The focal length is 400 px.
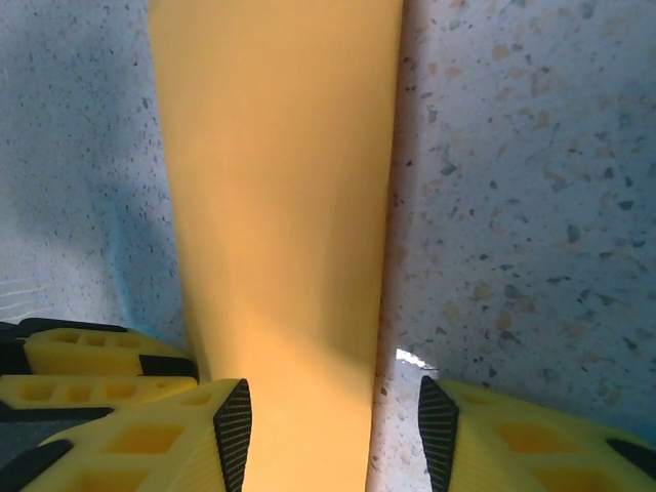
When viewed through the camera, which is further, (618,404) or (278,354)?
(278,354)

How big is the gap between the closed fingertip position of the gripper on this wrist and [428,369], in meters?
0.023

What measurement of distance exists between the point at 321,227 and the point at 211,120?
5.4cm

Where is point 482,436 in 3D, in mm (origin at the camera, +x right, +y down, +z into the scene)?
(24, 30, 64)

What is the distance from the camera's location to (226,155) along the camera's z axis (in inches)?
4.96

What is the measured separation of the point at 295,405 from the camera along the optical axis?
12.7 cm

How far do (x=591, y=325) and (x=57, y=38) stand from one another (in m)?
0.257

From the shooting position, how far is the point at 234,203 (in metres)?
0.128

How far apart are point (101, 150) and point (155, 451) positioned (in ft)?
0.548

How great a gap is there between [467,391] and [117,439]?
0.065 meters

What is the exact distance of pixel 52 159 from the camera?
23.9 centimetres

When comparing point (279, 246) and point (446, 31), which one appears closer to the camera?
point (446, 31)

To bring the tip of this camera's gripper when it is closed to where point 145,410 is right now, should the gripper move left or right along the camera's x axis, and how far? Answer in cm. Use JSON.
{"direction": "left", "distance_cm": 3.5}

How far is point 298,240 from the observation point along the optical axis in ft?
0.370

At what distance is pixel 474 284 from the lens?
0.277ft

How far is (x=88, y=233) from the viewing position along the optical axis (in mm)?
223

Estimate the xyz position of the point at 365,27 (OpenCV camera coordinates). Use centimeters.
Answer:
(0.8, -4.9, 8.7)

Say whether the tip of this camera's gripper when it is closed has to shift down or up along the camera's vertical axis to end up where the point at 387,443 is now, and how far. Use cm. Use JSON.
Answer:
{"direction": "down", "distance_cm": 1.8}

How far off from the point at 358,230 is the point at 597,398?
0.195 feet

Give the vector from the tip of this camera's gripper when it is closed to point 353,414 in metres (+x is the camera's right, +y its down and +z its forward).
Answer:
(0.005, 0.012, 0.020)

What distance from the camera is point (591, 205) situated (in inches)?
2.69

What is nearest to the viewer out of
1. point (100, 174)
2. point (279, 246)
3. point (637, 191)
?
point (637, 191)

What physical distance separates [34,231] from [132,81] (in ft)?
0.657

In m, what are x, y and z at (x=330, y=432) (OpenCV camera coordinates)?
(0.000, 0.054, 0.120)

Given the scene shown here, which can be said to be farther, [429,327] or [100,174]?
[100,174]

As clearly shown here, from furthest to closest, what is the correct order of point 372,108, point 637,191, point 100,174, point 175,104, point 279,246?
point 100,174 > point 175,104 > point 279,246 > point 372,108 > point 637,191

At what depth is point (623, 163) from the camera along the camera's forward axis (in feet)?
0.211
